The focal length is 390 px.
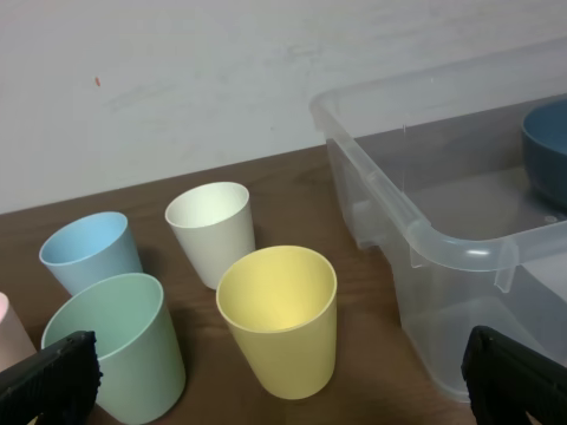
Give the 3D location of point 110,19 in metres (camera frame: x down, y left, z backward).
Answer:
(-0.251, 0.225, -0.488)

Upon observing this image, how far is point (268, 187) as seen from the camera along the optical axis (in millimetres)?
523

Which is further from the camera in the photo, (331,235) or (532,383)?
(331,235)

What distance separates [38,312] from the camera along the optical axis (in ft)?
1.255

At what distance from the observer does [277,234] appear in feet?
1.392

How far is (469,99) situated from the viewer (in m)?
0.397

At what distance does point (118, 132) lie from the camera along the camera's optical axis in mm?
564

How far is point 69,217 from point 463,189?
52.9 centimetres

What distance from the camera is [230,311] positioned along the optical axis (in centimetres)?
25.1

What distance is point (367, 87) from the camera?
0.378 meters

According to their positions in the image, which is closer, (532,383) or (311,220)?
(532,383)

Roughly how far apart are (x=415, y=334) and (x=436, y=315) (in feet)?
0.207

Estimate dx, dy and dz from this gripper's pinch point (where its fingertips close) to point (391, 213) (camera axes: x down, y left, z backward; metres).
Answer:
(-0.034, -0.058, -0.099)

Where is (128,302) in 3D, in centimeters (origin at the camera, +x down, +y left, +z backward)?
(6.8, 11.6, -28.3)

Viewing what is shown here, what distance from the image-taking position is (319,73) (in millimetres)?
551

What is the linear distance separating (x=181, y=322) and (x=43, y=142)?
1.324 feet

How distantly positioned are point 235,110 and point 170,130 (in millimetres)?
103

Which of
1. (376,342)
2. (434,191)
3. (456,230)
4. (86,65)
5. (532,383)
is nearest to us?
(532,383)

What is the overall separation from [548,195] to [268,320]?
284 mm

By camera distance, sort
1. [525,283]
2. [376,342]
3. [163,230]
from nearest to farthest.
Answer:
[525,283] < [376,342] < [163,230]

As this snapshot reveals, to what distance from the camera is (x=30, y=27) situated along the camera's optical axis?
483 mm

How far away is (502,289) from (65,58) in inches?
22.39

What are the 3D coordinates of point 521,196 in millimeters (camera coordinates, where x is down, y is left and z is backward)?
(-16, -245, -400)

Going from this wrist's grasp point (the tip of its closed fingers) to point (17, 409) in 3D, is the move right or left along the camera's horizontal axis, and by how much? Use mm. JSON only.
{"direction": "left", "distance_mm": 43}

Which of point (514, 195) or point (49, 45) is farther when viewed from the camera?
point (49, 45)

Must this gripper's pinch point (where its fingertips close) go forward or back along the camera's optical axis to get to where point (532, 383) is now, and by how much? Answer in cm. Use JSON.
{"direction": "back", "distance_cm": 2.9}

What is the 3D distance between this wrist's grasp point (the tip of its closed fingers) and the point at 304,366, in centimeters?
15.2
